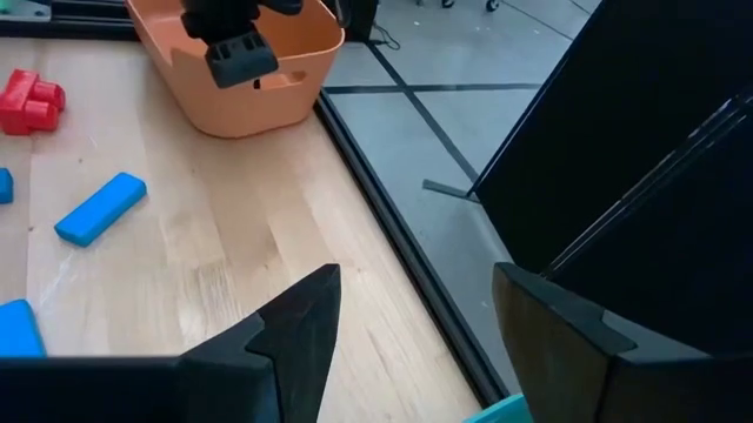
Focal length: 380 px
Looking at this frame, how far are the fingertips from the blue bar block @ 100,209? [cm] ~33.2 cm
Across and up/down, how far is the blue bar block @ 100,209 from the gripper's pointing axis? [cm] left by 25.2 cm; down by 5.6 cm
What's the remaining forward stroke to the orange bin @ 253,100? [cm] ~31.3 cm
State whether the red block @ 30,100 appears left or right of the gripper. left
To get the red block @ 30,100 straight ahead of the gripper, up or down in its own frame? up
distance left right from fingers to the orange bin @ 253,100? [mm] left by 142 mm
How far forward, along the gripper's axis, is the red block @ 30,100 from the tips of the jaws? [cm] ~28.1 cm
